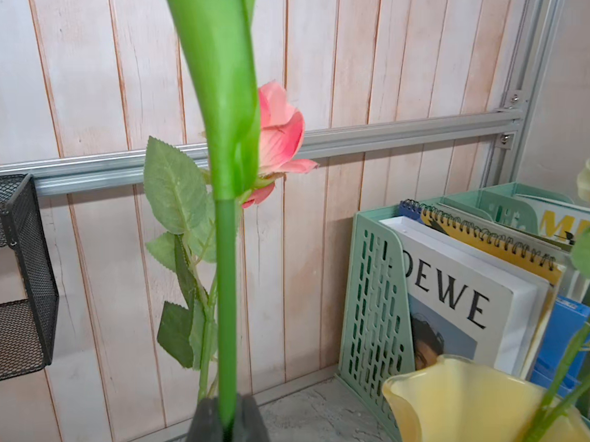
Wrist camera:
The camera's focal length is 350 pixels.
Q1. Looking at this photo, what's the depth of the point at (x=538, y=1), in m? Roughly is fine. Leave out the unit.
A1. 0.59

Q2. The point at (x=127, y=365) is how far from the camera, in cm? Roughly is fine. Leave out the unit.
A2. 45

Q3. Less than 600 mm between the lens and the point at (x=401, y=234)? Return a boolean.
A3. true

